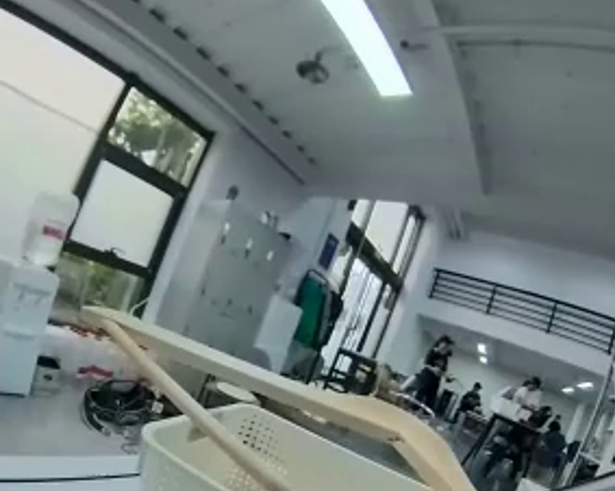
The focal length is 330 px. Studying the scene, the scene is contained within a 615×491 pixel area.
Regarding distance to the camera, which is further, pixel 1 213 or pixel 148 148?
pixel 148 148

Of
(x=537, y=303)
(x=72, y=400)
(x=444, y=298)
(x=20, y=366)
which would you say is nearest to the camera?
(x=20, y=366)

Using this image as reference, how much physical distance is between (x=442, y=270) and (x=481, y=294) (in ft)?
2.407

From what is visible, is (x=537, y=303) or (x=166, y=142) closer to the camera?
(x=166, y=142)

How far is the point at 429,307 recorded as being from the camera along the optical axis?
502.7cm

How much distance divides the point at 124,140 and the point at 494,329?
16.502 feet

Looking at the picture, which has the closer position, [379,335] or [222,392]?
[222,392]

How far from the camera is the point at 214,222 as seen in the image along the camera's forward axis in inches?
105.34

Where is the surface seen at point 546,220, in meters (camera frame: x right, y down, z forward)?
(1.995, -0.296, 2.572)

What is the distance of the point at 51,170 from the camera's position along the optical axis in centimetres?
214.2

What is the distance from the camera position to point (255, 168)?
341.7 centimetres

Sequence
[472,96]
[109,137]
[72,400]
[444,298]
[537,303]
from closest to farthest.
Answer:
[72,400], [472,96], [109,137], [537,303], [444,298]

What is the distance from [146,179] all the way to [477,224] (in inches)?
174.23

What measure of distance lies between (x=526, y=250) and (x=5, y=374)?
6.012 meters

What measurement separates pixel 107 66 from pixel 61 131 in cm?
67.0

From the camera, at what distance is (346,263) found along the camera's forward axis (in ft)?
16.023

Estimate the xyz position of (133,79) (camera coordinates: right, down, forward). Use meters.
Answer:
(-1.405, -1.490, 2.557)

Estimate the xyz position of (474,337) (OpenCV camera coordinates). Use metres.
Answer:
(2.572, 1.287, 4.665)

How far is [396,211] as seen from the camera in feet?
17.557

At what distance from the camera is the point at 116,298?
2668mm

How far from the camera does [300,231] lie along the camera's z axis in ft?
13.378

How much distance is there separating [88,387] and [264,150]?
2794 millimetres

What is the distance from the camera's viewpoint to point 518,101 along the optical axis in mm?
2044
